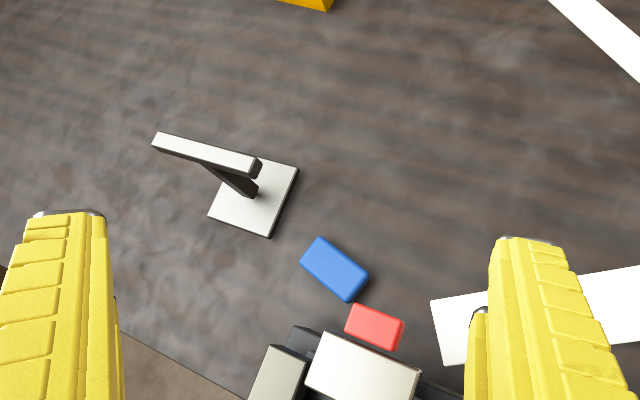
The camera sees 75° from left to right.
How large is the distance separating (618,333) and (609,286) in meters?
0.030

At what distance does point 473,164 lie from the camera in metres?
0.339

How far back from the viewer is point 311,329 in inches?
12.88

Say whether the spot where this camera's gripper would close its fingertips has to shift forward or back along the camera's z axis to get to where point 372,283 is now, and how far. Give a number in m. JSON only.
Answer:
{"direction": "forward", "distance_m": 0.186}

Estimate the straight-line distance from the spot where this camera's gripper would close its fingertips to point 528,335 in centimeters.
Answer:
7.3

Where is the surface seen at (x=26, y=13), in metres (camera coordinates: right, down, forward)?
(-0.432, -0.274, 0.618)

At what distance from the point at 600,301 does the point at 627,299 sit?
0.016m

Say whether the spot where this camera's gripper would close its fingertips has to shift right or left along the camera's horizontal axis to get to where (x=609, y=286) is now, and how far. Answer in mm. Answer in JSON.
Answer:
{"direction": "right", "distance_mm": 199}

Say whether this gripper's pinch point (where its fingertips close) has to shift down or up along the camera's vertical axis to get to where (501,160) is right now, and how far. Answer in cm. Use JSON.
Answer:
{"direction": "up", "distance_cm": 5.8}

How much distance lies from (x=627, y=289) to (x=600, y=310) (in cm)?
2.2

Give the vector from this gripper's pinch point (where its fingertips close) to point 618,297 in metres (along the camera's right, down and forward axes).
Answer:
(0.202, 0.038, 0.132)

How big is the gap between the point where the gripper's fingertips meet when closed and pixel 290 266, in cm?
21.5

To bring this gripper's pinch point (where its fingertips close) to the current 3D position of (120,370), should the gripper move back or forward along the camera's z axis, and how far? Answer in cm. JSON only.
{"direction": "back", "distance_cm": 3.3}

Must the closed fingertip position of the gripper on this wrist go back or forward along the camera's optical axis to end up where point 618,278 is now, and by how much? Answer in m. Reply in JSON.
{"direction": "forward", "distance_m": 0.136}

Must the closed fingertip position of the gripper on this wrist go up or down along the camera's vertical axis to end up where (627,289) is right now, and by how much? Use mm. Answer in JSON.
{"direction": "down", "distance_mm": 33}

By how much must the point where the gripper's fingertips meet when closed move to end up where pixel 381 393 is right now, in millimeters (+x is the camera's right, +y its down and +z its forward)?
(40, 83, 93)

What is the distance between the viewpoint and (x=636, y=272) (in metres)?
0.278

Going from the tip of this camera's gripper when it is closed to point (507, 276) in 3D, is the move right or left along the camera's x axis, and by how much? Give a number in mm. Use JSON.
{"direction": "right", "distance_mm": 57}

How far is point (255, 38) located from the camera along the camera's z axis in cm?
46.1

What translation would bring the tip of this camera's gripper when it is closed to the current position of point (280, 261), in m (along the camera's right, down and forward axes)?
(-0.028, 0.027, 0.216)
